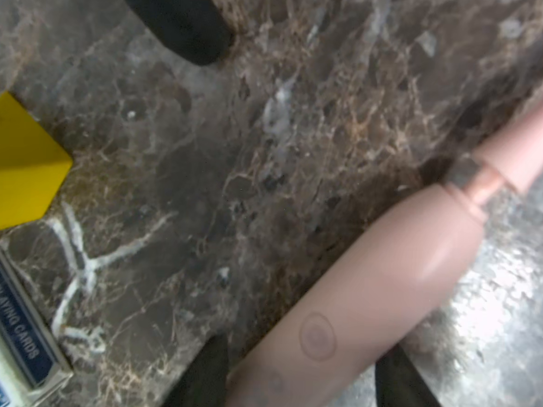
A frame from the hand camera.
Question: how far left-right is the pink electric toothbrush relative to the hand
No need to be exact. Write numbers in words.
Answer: right by two centimetres

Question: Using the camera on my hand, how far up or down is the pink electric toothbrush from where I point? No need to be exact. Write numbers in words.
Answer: up by three centimetres

